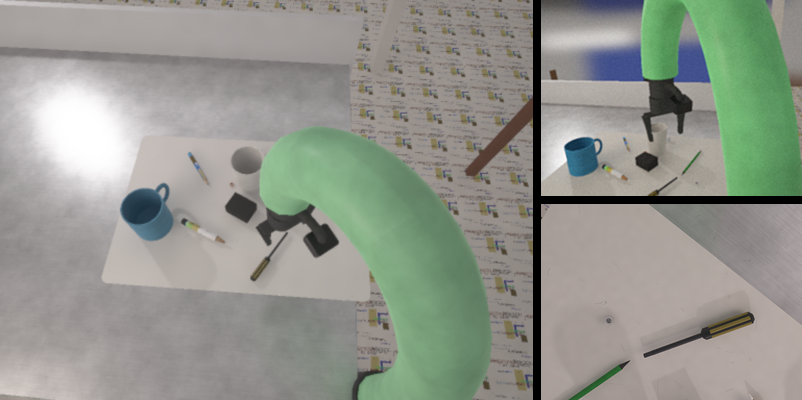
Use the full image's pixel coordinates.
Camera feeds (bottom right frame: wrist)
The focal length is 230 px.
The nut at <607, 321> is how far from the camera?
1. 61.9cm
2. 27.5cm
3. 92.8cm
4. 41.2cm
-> 2. 27.5cm
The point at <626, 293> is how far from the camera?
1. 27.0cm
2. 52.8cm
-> 1. 27.0cm
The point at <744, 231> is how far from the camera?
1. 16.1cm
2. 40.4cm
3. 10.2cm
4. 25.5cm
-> 4. 25.5cm
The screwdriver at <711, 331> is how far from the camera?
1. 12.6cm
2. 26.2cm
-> 2. 26.2cm
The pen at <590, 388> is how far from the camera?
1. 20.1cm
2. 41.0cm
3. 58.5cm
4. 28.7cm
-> 4. 28.7cm
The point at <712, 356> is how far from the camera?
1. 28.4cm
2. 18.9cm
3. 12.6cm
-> 1. 28.4cm
